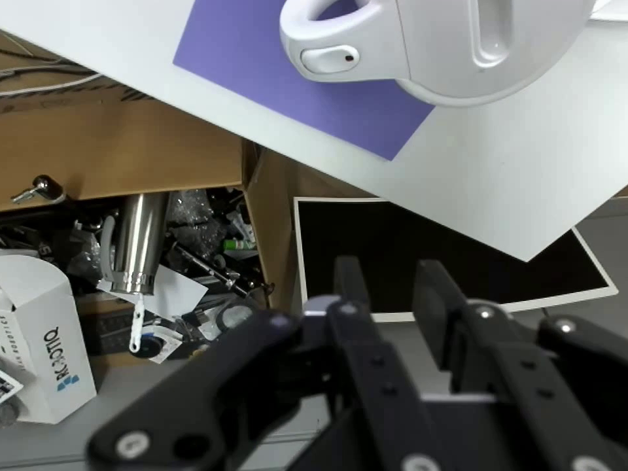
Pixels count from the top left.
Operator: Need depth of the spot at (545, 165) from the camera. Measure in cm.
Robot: 57.8
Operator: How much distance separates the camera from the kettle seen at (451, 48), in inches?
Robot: 10.9
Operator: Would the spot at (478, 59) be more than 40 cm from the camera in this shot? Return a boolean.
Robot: false
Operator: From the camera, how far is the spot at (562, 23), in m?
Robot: 0.271
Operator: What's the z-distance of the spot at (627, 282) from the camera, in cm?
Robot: 142.9
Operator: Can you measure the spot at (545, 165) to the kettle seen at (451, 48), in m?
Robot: 0.361
